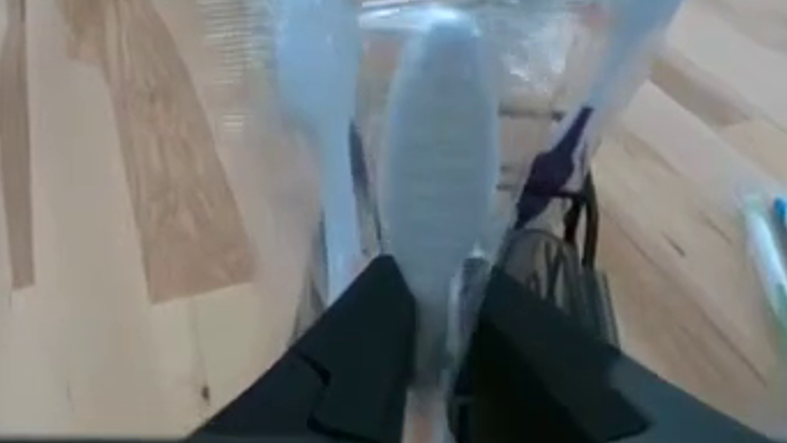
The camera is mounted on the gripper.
The wrapped brush handle near (437, 158) — depth? Use inches.
4 in
